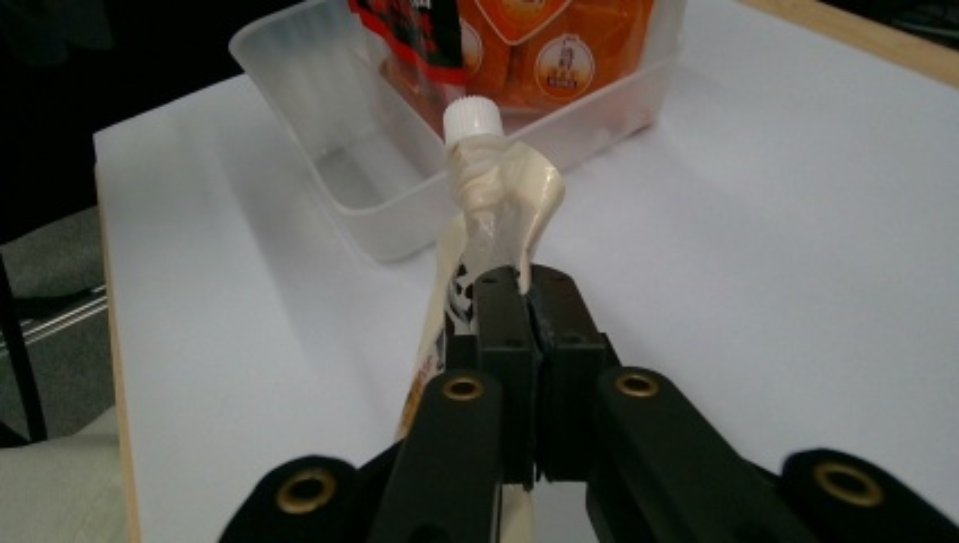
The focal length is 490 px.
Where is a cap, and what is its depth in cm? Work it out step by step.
Pixel: (471, 116)
Opposite edges: (444, 124), (499, 112)
Size in pixels = sqrt((499 - 444)^2 + (124 - 112)^2) = 56 px
Actual size ≈ 1.5 cm
Distance = focal length * actual size / size in pixels = 490 * 1.5 / 56 = 13.1 cm
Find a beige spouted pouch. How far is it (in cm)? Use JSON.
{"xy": [507, 186], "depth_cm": 10.8}
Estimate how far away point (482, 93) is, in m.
0.314
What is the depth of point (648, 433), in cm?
6.0
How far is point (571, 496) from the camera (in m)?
0.194
